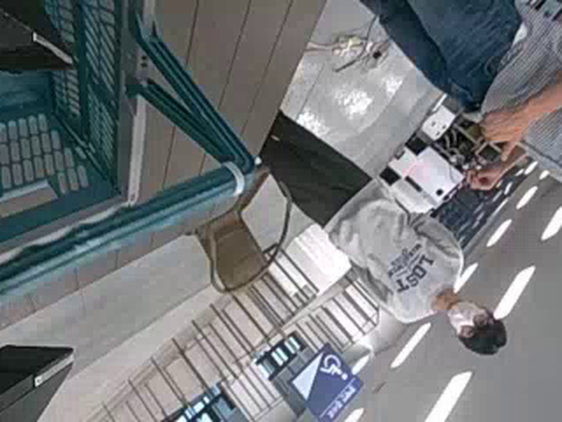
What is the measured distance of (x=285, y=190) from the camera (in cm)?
209.3

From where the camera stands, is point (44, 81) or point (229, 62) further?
point (229, 62)

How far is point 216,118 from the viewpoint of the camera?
0.212m

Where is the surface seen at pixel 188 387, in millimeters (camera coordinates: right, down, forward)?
(-1051, 2013, 4237)

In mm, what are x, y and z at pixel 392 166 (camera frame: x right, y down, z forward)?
(1675, -678, 5893)

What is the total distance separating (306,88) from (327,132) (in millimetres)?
858

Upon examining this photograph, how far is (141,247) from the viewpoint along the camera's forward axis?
0.782 metres

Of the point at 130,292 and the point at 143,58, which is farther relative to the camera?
the point at 130,292

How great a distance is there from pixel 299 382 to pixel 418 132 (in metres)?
4.062

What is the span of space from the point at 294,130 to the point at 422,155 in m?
4.278

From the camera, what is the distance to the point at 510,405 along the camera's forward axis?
3201mm

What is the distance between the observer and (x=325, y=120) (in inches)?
125.51

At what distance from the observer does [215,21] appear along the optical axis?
46.9 centimetres

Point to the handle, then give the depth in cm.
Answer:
(111, 225), 15.1 cm

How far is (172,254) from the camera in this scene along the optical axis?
3004 mm

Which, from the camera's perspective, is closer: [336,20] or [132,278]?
[336,20]

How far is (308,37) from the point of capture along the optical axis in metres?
0.641

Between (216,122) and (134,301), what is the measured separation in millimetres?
3223
